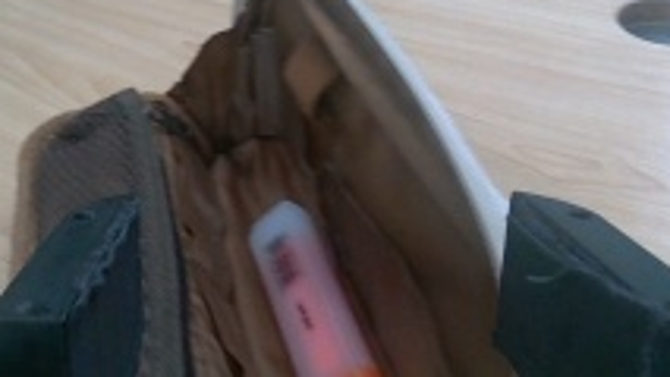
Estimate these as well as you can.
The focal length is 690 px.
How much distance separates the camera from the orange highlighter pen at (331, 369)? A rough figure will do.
20 cm
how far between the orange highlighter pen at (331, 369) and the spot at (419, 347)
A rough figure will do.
3 cm
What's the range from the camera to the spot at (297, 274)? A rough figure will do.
23 cm
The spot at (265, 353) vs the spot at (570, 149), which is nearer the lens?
the spot at (265, 353)
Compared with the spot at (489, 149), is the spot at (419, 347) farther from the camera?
no
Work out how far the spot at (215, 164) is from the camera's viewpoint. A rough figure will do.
29 cm
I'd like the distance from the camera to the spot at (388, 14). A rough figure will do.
40 cm
